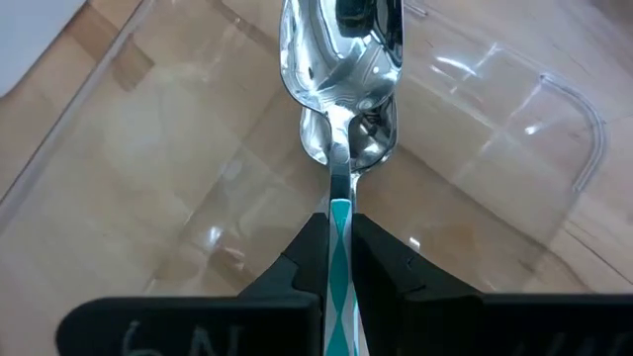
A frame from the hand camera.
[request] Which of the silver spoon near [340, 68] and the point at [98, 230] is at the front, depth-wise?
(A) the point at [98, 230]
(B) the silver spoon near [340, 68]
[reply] B
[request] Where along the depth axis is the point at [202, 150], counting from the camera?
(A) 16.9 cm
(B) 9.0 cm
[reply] A
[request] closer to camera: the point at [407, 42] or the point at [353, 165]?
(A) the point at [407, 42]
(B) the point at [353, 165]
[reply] B
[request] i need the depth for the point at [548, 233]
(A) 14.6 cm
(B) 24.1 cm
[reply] A
